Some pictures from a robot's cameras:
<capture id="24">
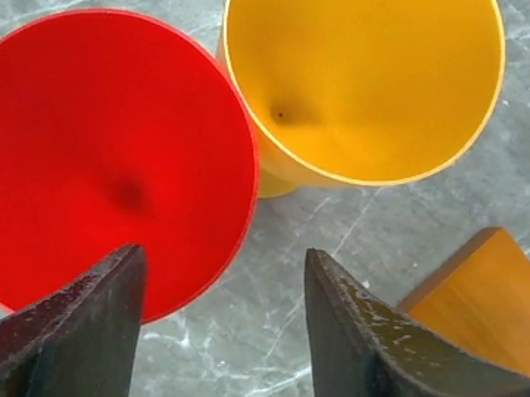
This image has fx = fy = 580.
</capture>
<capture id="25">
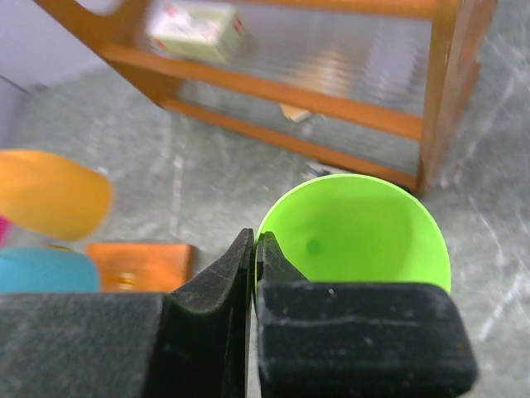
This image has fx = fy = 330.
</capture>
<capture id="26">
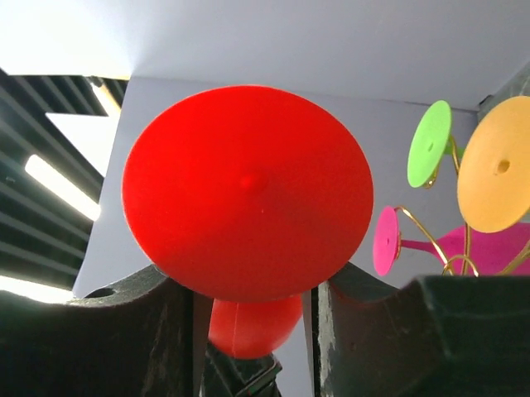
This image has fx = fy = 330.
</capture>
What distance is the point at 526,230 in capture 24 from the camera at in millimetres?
About 353 mm
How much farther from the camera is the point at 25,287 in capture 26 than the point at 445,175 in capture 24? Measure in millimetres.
1873 mm
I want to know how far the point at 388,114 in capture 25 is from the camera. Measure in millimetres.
About 289 mm
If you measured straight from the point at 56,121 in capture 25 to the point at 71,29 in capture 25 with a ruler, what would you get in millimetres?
About 380 mm
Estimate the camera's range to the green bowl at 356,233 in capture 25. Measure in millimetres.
About 170 mm
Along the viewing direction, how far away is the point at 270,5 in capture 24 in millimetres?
About 200 mm
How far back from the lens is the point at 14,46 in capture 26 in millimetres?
About 768 mm
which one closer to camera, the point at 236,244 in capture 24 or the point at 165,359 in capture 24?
The point at 236,244 in capture 24
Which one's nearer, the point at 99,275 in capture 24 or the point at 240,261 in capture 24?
The point at 99,275 in capture 24
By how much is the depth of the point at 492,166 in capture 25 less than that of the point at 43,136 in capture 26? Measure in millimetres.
1793 mm
